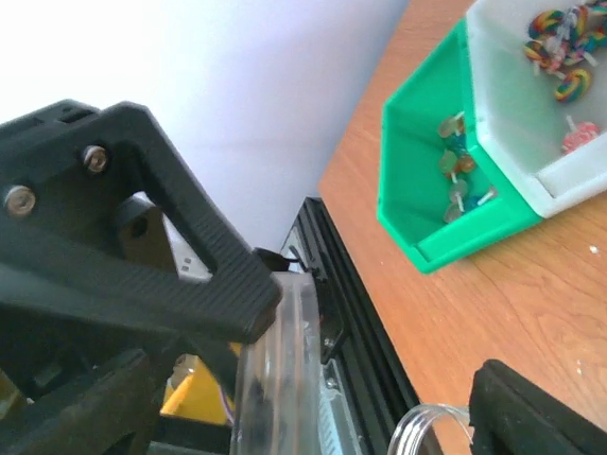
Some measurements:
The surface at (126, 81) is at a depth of 72.3 cm.
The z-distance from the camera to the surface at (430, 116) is 42.2 cm.
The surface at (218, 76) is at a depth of 74.0 cm.
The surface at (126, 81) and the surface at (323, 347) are 55.6 cm apart.
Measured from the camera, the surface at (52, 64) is 69.2 cm away.
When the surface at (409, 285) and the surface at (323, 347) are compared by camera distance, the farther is the surface at (323, 347).
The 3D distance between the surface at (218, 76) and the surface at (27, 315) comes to 68.5 cm.
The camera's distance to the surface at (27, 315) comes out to 12.4 cm.
